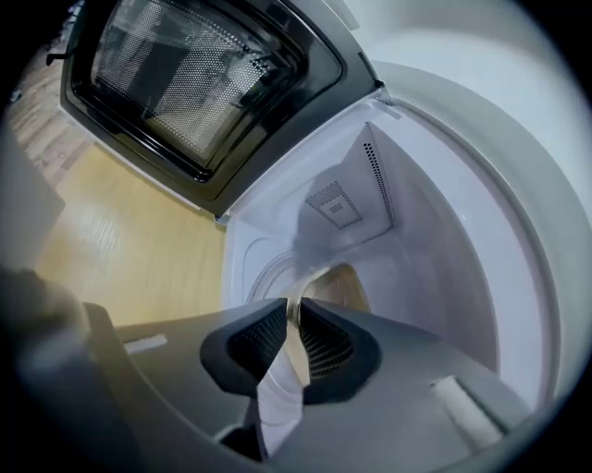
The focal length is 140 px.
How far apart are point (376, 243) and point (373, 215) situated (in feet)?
0.290

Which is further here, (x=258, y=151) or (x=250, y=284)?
(x=250, y=284)

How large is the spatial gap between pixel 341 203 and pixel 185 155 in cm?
23.1

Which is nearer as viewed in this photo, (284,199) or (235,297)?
(235,297)

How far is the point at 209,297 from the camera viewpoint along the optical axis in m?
0.151

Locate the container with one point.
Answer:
(335, 285)

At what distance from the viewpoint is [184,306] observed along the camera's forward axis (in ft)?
0.405

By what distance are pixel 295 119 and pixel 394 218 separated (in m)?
0.237

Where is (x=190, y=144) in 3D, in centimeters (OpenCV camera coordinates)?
(-11.6, -9.7, 11.6)

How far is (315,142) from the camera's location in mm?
101

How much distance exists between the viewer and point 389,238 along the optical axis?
0.277 m

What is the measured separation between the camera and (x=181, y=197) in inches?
6.12

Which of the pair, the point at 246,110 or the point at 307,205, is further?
the point at 307,205

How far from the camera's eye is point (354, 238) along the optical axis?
31.3 cm

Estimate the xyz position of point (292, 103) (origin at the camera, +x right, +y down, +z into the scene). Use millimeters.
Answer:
(-3, -100, 85)

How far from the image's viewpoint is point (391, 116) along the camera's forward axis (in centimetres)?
6.8

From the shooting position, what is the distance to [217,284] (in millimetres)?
168

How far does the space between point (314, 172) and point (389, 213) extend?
0.178 metres
